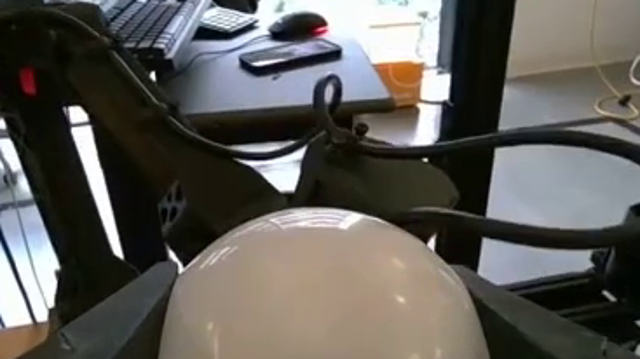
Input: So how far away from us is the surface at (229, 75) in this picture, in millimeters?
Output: The camera is 610 mm from the surface at (229, 75).
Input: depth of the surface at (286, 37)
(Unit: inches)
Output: The camera is 28.0 in from the surface at (286, 37).
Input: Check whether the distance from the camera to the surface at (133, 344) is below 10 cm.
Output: Yep
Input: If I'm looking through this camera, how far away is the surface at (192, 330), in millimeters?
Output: Estimated at 84 mm.
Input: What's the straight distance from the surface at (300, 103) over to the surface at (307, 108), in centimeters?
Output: Somewhere around 0.9 cm.
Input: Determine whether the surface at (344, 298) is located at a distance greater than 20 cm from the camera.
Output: Nope
